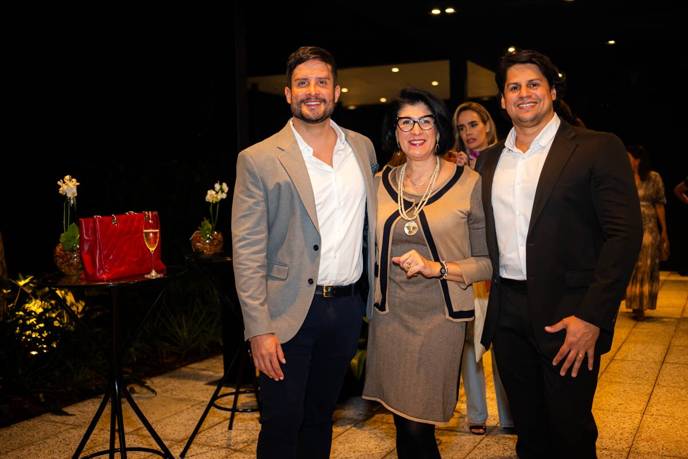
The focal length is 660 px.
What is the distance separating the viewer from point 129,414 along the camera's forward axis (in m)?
4.15

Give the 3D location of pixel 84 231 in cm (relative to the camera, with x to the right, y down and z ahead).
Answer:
(-116, 1, 294)

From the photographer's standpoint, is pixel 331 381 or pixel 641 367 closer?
pixel 331 381

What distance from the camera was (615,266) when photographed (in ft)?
7.04

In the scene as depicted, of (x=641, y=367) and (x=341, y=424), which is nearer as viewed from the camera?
(x=341, y=424)

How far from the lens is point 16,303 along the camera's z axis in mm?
4730

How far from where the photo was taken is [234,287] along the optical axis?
4.44 meters

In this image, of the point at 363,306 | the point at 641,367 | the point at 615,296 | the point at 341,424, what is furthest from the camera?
the point at 641,367

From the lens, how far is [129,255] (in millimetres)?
2988

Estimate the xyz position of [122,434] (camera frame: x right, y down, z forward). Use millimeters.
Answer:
(-993, 916, 2939)

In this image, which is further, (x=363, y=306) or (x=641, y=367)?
(x=641, y=367)

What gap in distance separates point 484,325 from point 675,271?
9.46 metres

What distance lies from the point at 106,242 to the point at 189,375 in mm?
2486

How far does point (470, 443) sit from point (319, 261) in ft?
5.71

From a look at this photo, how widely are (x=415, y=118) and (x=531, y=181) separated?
19.4 inches

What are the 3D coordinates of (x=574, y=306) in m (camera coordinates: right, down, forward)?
(0.79, 0.26, 2.24)

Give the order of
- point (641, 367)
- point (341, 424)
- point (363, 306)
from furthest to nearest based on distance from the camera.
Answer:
point (641, 367) → point (341, 424) → point (363, 306)

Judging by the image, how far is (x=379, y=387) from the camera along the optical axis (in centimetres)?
249

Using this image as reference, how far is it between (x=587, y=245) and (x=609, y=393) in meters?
2.55

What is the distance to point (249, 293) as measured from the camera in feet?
7.65

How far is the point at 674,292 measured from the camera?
28.9 feet

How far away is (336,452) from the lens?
11.3ft

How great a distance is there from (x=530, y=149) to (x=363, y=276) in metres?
0.79
